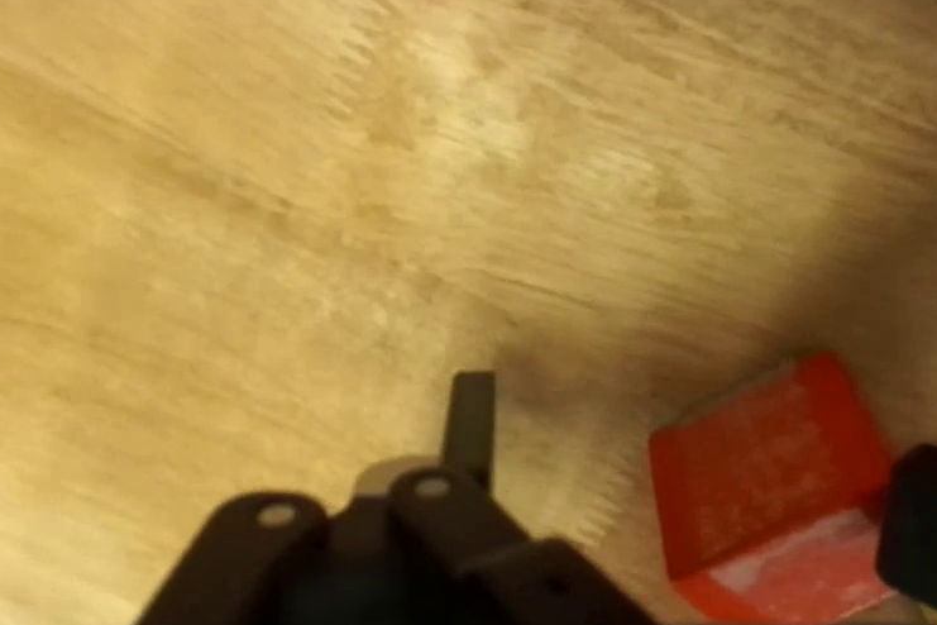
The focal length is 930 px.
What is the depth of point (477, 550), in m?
0.105
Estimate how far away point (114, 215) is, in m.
0.196
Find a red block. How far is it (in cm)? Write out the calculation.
Location: (770, 468)
Opposite edges: (667, 560), (889, 458)
Apparent span = √((889 - 667)² + (560 - 458)²) = 244 px
Actual span ≈ 4.0 cm
Distance = focal length × actual span / apparent span = 930 × 4.0 / 244 = 15.2 cm
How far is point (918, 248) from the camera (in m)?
0.165
